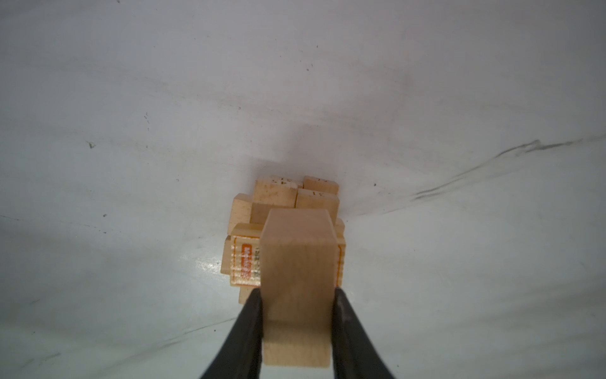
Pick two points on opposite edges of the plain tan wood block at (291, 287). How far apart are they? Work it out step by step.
Physical size: about 2.9 cm
Opposite edges: (260, 287), (334, 287)
Size in pixels = 334 - 260 = 74 px
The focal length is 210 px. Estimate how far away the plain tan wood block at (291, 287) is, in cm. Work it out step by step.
Distance from the camera = focal length * physical size / size in pixels = 210 * 2.9 / 74 = 8.2 cm
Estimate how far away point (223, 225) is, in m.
0.170
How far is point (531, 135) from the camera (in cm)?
15.3
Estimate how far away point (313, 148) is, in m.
0.158
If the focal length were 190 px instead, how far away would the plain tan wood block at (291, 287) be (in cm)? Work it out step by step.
Distance from the camera = focal length * physical size / size in pixels = 190 * 2.9 / 74 = 7.4 cm
